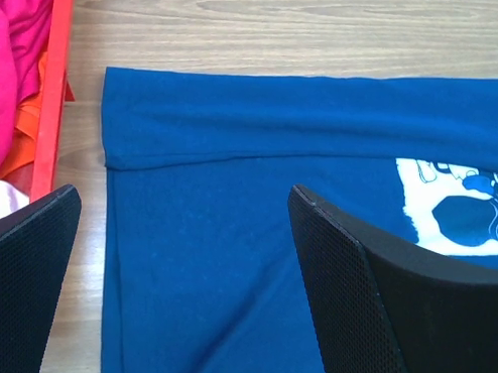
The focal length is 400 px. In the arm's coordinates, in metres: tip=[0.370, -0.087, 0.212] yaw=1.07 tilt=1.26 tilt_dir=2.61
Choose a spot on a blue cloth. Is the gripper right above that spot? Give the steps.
Blue cloth: at (208, 150)
Where the gripper would land: (165, 255)
Error right in the image ≈ 0.035 m
Error up in the image ≈ 0.091 m
Image right, in the arm's axes = (cos(yaw), sin(yaw)) = (cos(1.07), sin(1.07)) = (0.480, 0.877)
Image up, in the arm's axes = (-sin(yaw), cos(yaw)) = (-0.877, 0.480)
Move = error right * image right + error up * image up = 0.035 * (0.480, 0.877) + 0.091 * (-0.877, 0.480) = (-0.063, 0.074) m
Goal = tip + move = (0.370, -0.087) + (-0.063, 0.074) = (0.307, -0.013) m
Distance to move = sqrt((-0.063)^2 + 0.074^2) = 0.097 m
Lined up (within 0.02 m)? 0.097 >= 0.02, so no
